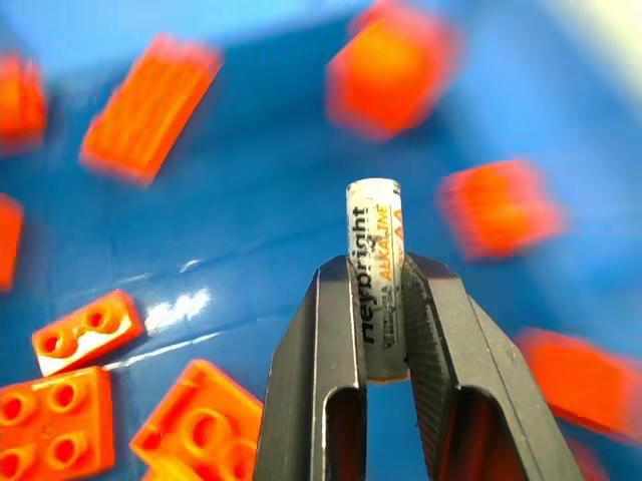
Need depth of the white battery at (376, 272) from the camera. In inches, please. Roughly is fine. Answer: Approximately 3 in.
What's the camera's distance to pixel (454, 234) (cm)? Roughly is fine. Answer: It's about 15 cm away.
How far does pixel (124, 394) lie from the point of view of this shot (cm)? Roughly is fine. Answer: Maybe 13 cm.
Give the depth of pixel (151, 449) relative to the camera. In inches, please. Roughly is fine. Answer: 5 in from the camera.
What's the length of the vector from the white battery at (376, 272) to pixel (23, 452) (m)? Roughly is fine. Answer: Straight line: 0.12 m.
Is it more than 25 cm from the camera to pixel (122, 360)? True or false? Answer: false
